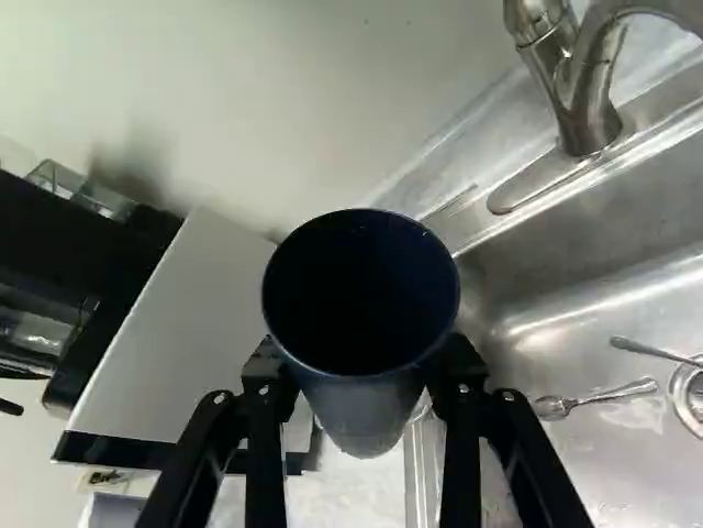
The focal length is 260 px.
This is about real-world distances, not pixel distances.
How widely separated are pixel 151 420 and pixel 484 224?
48.9 centimetres

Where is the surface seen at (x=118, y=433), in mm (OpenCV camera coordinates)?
(-259, 171, 272)

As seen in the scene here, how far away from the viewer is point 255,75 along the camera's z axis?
14.00 inches

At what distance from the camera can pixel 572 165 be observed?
0.304 meters

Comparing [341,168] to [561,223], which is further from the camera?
[341,168]

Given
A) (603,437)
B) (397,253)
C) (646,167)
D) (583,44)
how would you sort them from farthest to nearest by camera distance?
(603,437)
(646,167)
(583,44)
(397,253)

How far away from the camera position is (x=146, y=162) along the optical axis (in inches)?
18.35

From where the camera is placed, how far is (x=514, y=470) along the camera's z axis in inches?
3.96

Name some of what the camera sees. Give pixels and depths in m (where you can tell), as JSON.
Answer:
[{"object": "dark blue cup", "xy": [368, 408], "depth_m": 0.104}, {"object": "round drain fitting", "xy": [690, 398]}]

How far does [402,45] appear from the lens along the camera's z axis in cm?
32.4

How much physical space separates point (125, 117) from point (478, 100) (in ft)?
1.757

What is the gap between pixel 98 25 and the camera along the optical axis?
1.023 ft

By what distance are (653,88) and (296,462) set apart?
2.139 ft

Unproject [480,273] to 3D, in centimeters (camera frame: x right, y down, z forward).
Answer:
(18.9, 0.0, 41.3)

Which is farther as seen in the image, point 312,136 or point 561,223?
point 312,136

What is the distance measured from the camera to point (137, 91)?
1.232ft

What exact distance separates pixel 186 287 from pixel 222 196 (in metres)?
0.224

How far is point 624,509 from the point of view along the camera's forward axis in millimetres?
294
